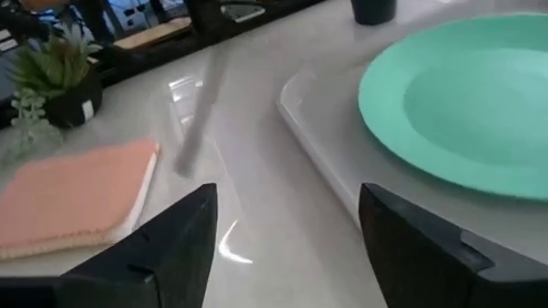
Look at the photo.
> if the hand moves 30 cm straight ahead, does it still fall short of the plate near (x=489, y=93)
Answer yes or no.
no
